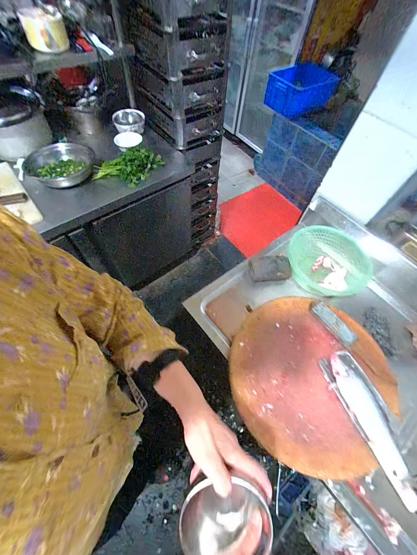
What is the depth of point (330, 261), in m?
0.72
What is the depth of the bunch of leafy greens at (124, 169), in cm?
95.2
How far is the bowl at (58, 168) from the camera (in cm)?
94.1
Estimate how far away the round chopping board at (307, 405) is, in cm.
57.7
